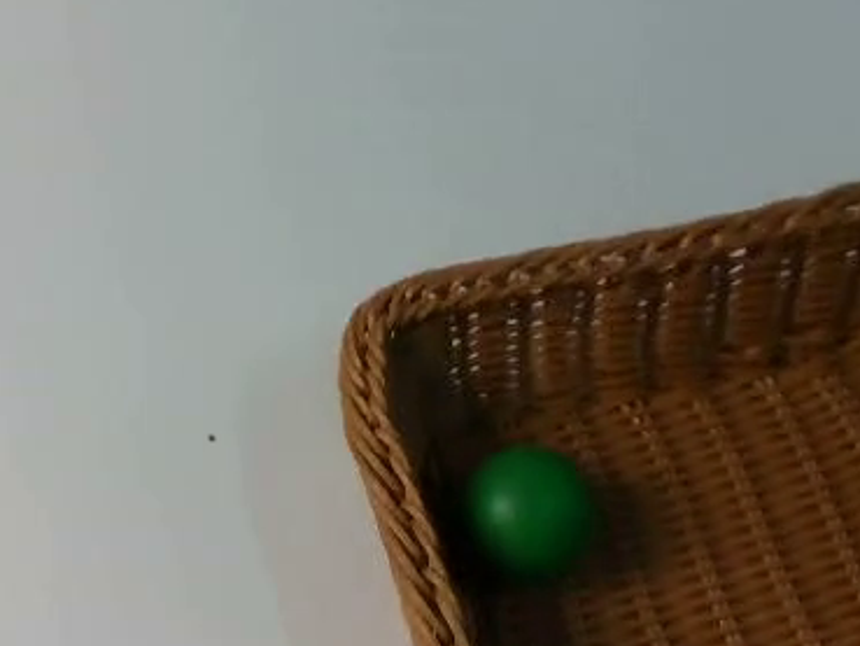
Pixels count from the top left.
### I need the width of the green ball. Report lengths in m. No need to be exact.
0.04 m.

